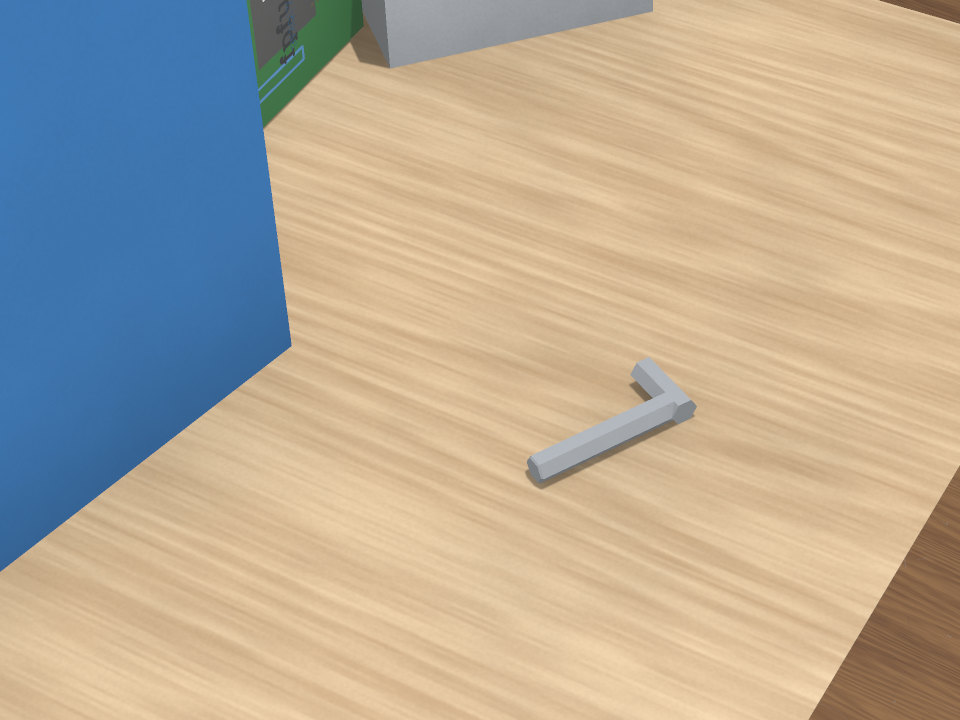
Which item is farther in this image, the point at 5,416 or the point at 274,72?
the point at 274,72

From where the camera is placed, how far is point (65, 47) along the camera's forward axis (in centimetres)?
38.3

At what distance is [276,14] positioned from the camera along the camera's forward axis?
0.516 metres

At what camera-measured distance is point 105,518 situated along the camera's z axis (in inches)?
17.36

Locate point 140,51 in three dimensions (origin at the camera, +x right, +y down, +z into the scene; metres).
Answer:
(-0.060, -0.054, 0.398)

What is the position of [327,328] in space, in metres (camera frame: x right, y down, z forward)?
(-0.032, -0.007, 0.478)

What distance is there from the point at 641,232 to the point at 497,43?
0.078 meters

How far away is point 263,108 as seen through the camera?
524mm

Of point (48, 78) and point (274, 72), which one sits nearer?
point (48, 78)

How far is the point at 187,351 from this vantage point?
44.7 cm

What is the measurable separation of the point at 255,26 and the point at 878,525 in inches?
7.22

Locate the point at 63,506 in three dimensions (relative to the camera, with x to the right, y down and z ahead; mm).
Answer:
(-81, 28, 438)

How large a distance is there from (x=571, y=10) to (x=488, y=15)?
0.021 metres

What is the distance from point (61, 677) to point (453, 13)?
0.660 ft

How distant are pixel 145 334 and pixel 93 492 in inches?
1.35

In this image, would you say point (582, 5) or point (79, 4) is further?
point (582, 5)

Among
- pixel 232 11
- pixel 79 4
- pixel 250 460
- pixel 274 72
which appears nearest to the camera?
pixel 79 4

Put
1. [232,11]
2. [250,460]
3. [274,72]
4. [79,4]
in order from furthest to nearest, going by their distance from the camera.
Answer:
[274,72] → [250,460] → [232,11] → [79,4]

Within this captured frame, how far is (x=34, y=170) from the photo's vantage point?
0.390 meters

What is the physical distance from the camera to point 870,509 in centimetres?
43.5

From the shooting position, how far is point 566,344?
0.472 metres

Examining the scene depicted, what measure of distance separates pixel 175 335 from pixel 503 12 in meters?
0.144

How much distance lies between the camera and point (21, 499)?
42.7 cm
